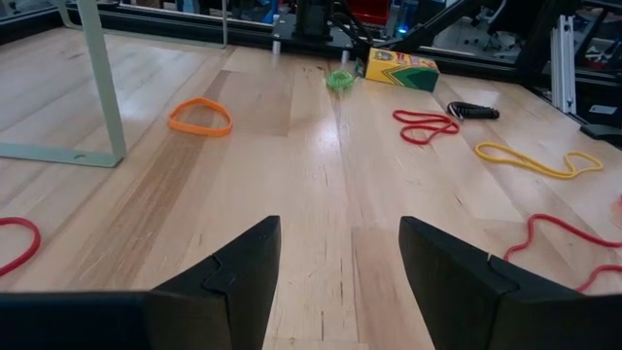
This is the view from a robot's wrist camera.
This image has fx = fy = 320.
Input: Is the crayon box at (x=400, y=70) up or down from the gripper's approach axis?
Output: up
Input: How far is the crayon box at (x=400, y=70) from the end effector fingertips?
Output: 14.6 inches
